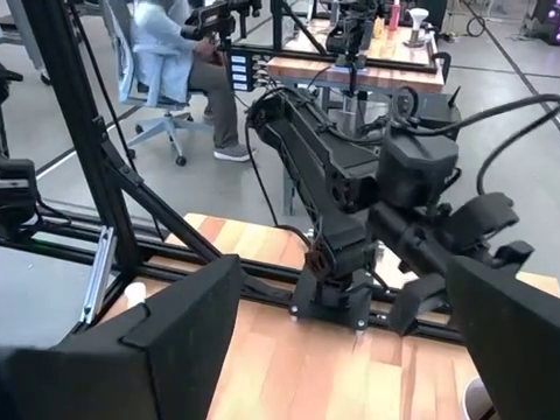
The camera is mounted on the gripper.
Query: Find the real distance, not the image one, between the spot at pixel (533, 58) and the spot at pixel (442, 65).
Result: ~4.1 m.
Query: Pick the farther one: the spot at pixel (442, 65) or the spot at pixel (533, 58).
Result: The spot at pixel (533, 58).
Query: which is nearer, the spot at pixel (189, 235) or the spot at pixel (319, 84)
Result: The spot at pixel (189, 235).
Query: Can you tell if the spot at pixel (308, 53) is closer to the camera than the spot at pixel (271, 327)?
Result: No.
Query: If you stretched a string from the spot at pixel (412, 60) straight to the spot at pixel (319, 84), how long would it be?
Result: ~0.5 m.
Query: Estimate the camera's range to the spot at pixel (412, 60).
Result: ~1.7 m.
